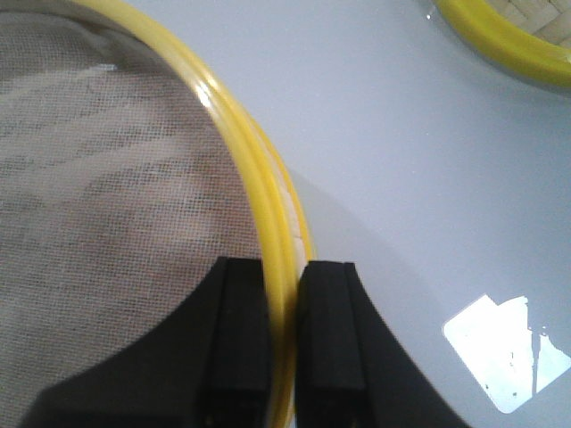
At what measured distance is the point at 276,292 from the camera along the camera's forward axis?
0.100 m

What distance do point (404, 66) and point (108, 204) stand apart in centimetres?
21.4

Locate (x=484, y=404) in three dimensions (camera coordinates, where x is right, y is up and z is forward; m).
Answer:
(0.110, -0.117, 0.246)

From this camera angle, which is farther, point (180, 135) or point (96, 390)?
point (180, 135)

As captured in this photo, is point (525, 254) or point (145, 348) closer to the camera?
point (145, 348)

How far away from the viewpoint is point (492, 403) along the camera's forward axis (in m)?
0.246

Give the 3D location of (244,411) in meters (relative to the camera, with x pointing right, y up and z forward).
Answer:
(-0.007, -0.035, 0.071)

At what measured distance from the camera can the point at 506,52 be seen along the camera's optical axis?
27.5 cm

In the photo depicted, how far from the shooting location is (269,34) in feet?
0.982

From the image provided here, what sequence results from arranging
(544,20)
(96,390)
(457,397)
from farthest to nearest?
(544,20), (457,397), (96,390)

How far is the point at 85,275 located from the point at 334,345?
0.353 feet

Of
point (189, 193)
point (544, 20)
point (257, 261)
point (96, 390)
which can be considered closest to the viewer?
point (96, 390)

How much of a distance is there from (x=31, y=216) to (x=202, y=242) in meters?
0.068

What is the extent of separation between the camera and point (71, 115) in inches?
6.22

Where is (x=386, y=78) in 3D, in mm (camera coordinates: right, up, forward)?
(66, 77, 289)

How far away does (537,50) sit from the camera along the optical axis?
0.882ft

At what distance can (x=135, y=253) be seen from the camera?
0.150 metres

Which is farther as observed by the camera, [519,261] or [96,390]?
[519,261]

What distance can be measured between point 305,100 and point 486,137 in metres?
0.117

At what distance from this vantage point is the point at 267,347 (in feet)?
0.271

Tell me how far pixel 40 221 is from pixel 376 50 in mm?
227

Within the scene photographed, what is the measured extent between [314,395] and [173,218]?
0.089m

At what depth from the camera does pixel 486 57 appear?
0.288 meters
